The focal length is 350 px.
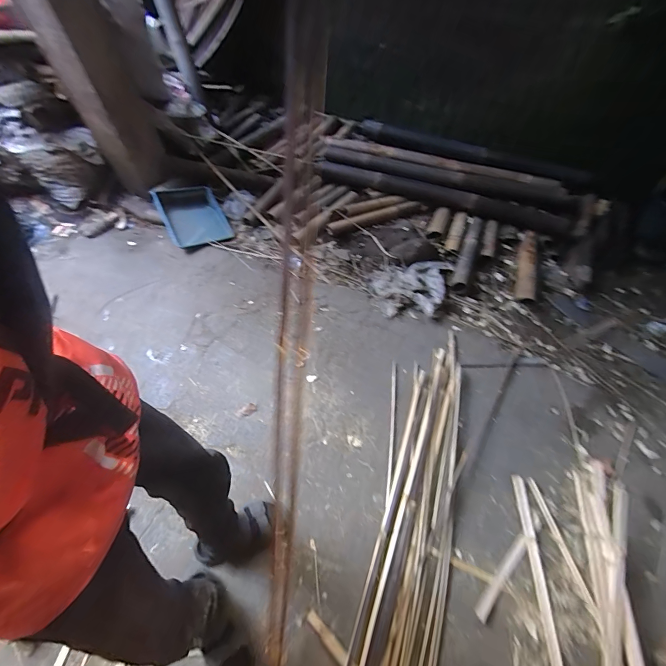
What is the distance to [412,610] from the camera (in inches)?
31.71

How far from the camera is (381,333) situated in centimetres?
133.1

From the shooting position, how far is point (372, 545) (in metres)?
0.921

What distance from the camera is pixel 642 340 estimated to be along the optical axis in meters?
1.270

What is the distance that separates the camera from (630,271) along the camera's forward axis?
4.799 feet

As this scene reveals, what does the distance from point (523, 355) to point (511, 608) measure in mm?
757

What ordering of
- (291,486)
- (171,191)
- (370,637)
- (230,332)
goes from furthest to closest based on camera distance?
(171,191)
(230,332)
(370,637)
(291,486)

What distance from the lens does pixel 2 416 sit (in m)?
0.207

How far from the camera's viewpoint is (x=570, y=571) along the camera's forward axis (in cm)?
87.1

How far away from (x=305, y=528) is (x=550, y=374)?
3.087 feet

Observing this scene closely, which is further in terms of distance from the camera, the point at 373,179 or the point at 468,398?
the point at 373,179

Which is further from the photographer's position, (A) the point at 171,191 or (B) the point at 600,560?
(A) the point at 171,191

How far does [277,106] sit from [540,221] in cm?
163.6

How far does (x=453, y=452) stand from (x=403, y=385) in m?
0.257

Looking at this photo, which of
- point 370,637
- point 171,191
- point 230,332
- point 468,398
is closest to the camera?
point 370,637

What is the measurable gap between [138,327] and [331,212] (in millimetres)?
986

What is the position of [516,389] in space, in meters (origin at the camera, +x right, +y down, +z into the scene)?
(0.609, 0.186, 1.165)

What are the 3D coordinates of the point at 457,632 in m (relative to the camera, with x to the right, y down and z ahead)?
(0.283, 0.680, 0.797)

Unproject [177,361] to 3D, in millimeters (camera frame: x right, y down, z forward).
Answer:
(-562, 101, 1269)

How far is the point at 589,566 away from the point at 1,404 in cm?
118.5

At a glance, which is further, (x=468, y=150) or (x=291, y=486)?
(x=468, y=150)

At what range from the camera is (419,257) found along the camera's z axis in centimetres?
148.7

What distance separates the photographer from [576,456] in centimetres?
103.0
